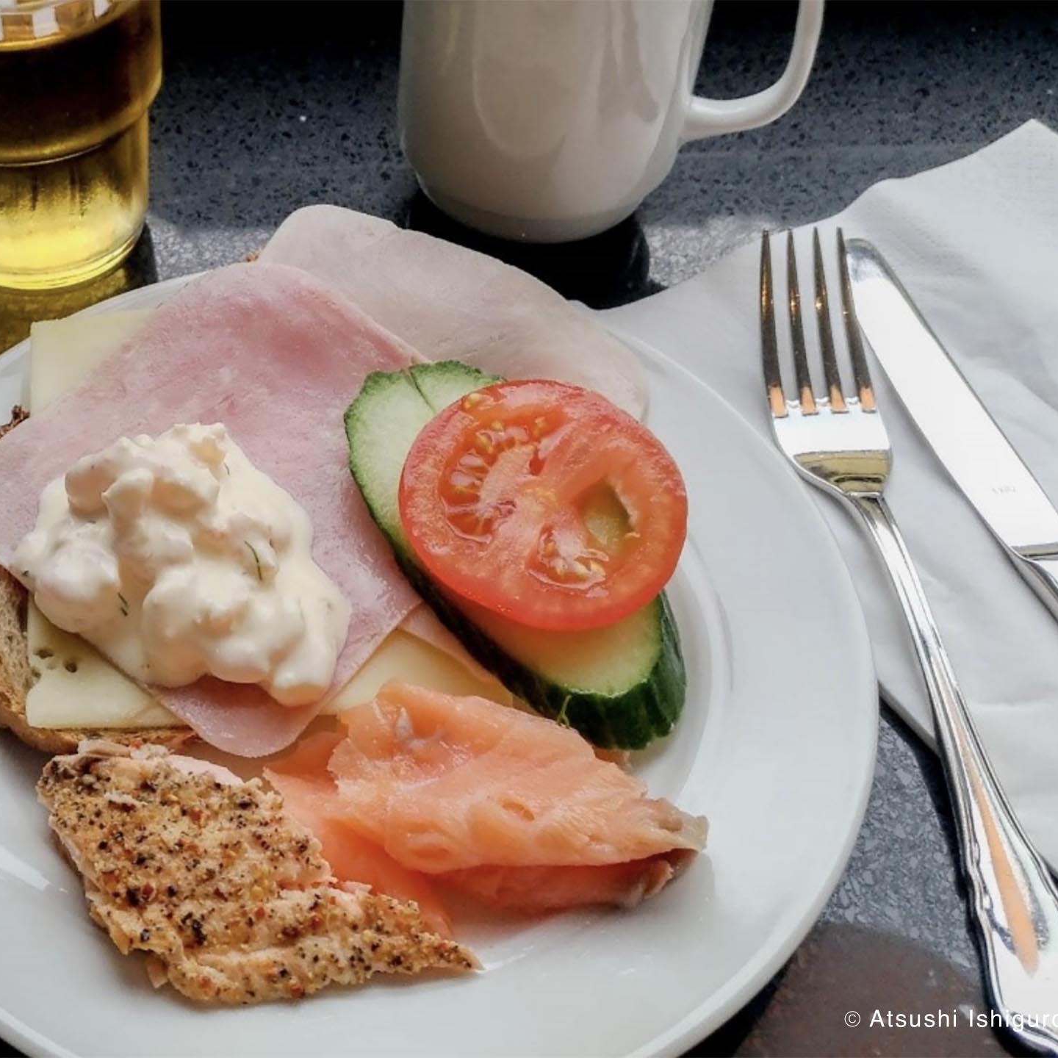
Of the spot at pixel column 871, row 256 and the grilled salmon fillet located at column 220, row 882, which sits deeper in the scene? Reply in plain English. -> The spot at pixel column 871, row 256 sits farther back.
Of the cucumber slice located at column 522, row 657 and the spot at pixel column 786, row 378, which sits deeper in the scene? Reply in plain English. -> The spot at pixel column 786, row 378 sits farther back.
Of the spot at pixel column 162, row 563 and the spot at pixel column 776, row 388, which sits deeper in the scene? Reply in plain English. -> The spot at pixel column 776, row 388 sits farther back.
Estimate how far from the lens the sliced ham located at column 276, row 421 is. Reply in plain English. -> Its depth is about 51.2 centimetres.
